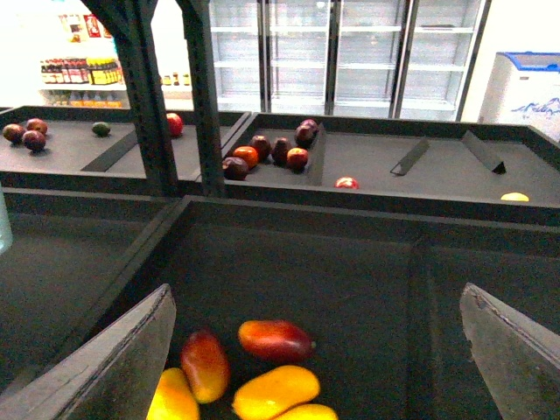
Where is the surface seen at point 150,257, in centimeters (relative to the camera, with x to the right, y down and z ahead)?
(-26.5, 8.9, 71.1)

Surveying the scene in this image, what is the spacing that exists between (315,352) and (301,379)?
99 millimetres

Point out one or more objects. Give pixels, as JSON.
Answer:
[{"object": "small dark green fruit", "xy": [102, 128]}]

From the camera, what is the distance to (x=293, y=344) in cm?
53.5

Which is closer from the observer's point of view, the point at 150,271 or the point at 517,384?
the point at 517,384

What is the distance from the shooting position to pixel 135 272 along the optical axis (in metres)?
0.654

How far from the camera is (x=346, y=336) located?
605 mm

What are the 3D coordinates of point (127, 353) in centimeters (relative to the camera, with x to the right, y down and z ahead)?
(-3.3, 3.0, 7.5)

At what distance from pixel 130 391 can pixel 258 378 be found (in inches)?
17.67

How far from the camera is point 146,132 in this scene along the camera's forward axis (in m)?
0.820

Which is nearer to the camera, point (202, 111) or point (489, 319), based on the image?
point (489, 319)

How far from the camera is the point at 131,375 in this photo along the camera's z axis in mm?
77

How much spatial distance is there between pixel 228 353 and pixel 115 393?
53.2cm

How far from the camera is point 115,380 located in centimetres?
7.1

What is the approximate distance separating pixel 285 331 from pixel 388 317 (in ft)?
0.713

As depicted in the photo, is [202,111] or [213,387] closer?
[213,387]

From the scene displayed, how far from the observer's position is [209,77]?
79.3 cm

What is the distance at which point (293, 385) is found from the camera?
18.46 inches
